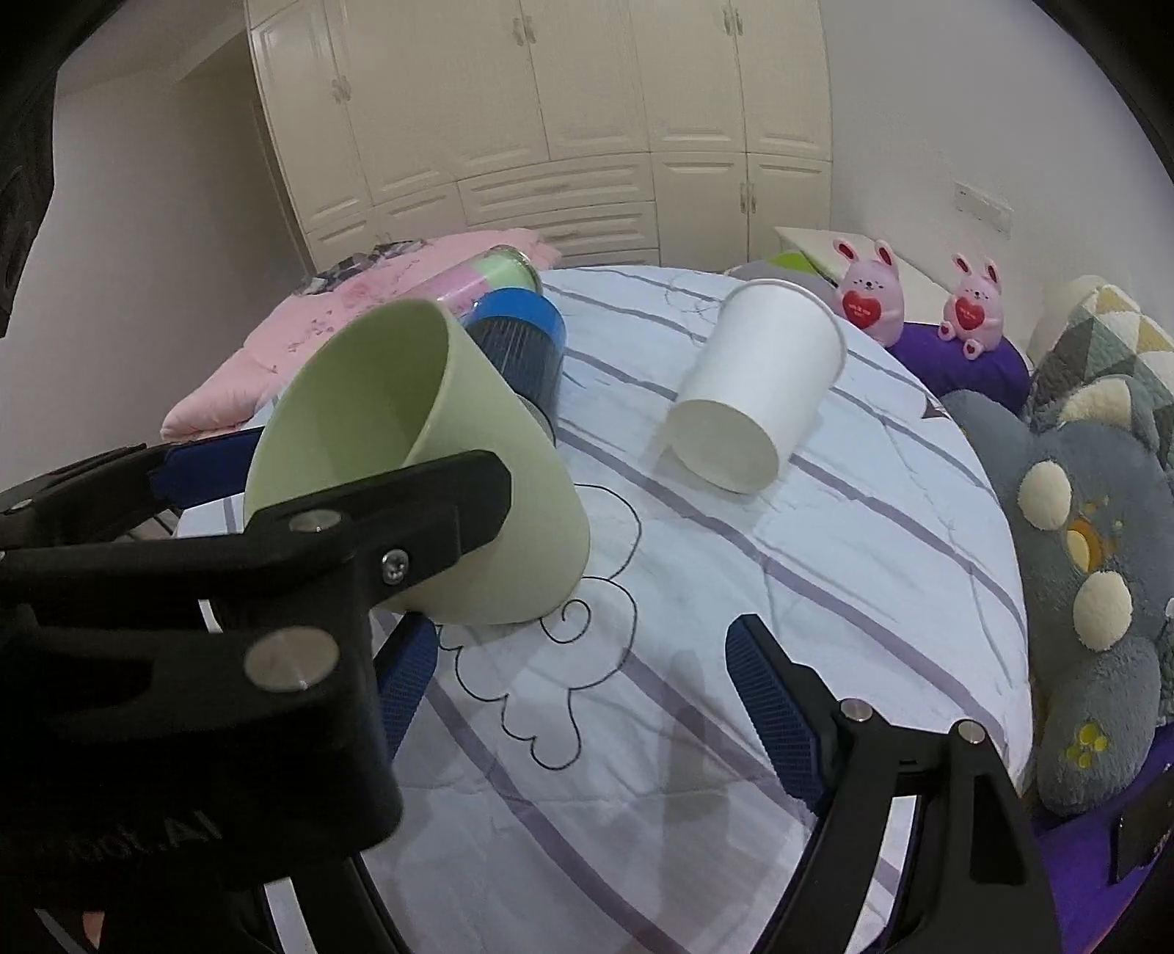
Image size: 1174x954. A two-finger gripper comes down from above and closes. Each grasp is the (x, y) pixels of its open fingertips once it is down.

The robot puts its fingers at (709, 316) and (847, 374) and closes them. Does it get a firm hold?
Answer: Yes

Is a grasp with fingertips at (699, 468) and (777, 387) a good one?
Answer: No

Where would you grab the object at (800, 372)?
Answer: [[678, 362], [840, 409]]

